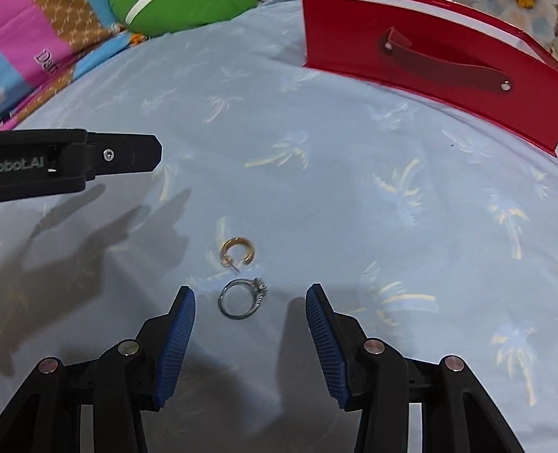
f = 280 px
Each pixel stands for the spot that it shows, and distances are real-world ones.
what is distance between the spot at x=164, y=114 and the spot at x=288, y=425
Reply in plain English.
Looks like 28.0 cm.
what is distance between the spot at x=243, y=349 and the spot at x=180, y=167
Reply in plain English.
Looks like 14.1 cm.
what is distance between the spot at x=189, y=236 and the spot at x=280, y=312
Reply in plain English.
Looks like 7.1 cm.
the depth at the spot at x=288, y=425? Reply in plain English.
Around 9.9 cm.
Who is nearer to the camera, the spot at x=189, y=236 or the spot at x=164, y=114? Reply in plain English.
The spot at x=189, y=236, I think.
Say whether the spot at x=280, y=312 sits closer to the lens than the spot at x=103, y=265 does.
yes
Estimate the camera's range to the spot at x=243, y=349. Reply in plain English.
Its depth is about 12.1 cm.
Say whether the spot at x=180, y=167 is located less than 40 cm from the camera that shot this.
yes
